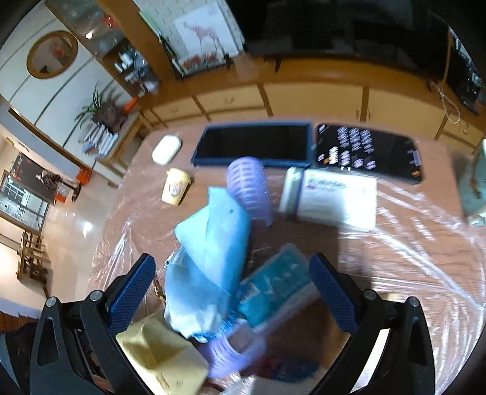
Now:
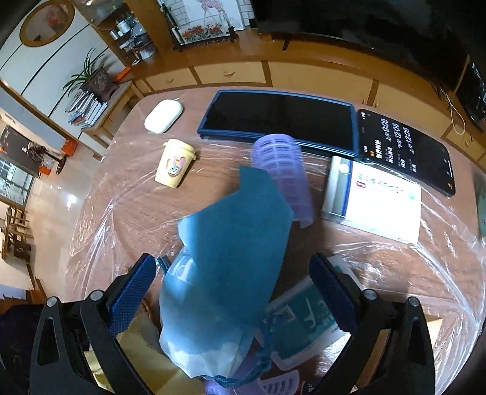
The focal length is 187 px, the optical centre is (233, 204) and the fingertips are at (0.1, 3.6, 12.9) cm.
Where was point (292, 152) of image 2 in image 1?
[254, 170]
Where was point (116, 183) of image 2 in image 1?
[133, 205]
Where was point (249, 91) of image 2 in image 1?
[231, 125]
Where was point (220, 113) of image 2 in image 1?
[208, 145]
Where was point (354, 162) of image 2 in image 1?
[309, 169]
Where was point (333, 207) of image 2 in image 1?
[288, 208]
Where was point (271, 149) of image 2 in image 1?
[239, 169]
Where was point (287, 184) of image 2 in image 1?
[249, 195]
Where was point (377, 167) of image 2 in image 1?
[332, 170]
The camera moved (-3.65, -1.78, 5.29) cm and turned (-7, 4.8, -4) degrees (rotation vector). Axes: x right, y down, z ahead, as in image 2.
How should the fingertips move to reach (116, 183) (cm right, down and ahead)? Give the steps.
Same point in image 1: (133, 205)
Lens distortion: too large to triangulate
Depth by eye ≈ 22.2 cm
Right of the camera ≈ -16.2 cm
Down from the camera ≈ -2.9 cm
From the fingertips = (right, down, depth) - fingertips = (-16.2, -2.9, 22.2) - (0.1, 3.6, 12.9) = (-16.3, -6.5, 9.3) cm
Between the fingers? no
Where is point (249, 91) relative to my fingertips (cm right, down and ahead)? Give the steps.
Same point in image 1: (231, 125)
Lens distortion: too large to triangulate
Depth by eye ≈ 18.6 cm
Right of the camera ≈ 1.8 cm
Down from the camera ≈ -13.0 cm
From the fingertips = (right, down, depth) - fingertips = (1.8, -13.0, 18.6) - (0.1, 3.6, 12.9) = (1.7, -16.6, 5.7) cm
Between the fingers? no
